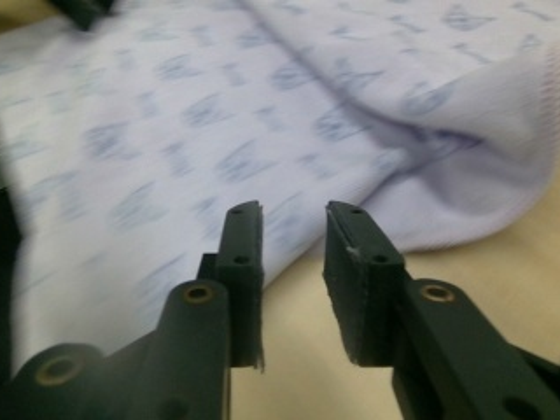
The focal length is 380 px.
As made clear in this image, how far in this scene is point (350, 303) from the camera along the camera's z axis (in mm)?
82

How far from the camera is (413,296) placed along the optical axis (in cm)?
7.0

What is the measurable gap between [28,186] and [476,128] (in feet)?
0.82

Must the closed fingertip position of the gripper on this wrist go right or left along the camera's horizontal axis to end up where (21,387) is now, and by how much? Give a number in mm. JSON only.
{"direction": "left", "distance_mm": 39}

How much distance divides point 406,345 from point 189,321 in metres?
0.04

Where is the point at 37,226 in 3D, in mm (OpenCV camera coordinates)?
(-137, 9, 207)

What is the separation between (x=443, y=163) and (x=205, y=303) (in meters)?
0.17

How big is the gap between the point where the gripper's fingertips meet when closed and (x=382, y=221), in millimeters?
90

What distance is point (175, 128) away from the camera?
23.6 centimetres

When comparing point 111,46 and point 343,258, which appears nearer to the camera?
point 343,258

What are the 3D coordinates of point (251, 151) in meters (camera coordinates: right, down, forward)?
(-0.017, -0.034, 0.220)

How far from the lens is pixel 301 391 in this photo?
15.3cm

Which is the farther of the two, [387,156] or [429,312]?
[387,156]

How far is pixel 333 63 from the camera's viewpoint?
23.9 cm

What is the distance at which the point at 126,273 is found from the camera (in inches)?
7.39

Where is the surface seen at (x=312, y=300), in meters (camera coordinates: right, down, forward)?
(0.014, 0.041, 0.173)

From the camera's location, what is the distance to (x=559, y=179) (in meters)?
0.19

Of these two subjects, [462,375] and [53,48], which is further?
[53,48]

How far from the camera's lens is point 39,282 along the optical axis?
191 millimetres

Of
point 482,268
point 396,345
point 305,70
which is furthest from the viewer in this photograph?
point 305,70

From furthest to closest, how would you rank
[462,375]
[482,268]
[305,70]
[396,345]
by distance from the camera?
1. [305,70]
2. [482,268]
3. [396,345]
4. [462,375]

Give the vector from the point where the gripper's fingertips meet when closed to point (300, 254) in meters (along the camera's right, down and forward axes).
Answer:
(0.007, 0.015, 0.073)

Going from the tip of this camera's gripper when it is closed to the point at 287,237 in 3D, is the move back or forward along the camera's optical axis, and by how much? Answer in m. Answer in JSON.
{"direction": "forward", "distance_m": 0.074}

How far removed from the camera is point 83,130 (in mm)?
241

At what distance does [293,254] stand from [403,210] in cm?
5.9

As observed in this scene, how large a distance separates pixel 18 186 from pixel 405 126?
230 millimetres

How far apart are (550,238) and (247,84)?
0.614ft
